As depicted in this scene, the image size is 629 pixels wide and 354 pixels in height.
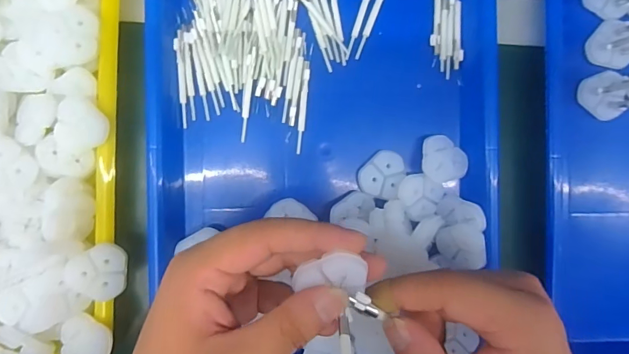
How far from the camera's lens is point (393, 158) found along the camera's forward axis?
0.323 meters

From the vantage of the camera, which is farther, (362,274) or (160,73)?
(160,73)

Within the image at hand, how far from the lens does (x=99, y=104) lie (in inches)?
11.34

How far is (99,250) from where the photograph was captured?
284mm

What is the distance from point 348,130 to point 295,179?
0.055m

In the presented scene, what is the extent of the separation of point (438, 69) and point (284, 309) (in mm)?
220

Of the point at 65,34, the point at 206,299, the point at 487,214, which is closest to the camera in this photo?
the point at 206,299

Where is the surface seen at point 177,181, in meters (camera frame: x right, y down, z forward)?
(-0.100, 0.002, 0.310)

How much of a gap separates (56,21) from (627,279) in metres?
0.468

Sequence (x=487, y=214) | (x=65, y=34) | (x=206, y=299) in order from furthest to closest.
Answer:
(x=487, y=214) → (x=65, y=34) → (x=206, y=299)

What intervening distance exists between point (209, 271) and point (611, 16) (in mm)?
351

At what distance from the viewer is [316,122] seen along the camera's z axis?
1.048 ft

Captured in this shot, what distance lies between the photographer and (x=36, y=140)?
28.1 centimetres

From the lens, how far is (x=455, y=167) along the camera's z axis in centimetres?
31.9

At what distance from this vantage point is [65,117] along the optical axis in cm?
28.3

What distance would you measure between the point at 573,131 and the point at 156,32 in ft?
1.087

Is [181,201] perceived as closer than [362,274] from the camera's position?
No

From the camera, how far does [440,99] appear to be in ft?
1.080

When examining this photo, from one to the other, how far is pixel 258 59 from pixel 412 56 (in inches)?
4.64

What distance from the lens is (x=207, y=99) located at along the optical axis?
1.027ft

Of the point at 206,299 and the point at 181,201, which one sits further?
the point at 181,201

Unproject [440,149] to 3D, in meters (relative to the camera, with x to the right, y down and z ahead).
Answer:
(0.094, -0.022, 0.317)

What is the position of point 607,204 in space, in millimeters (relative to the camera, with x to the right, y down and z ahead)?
(238, 22, 347)
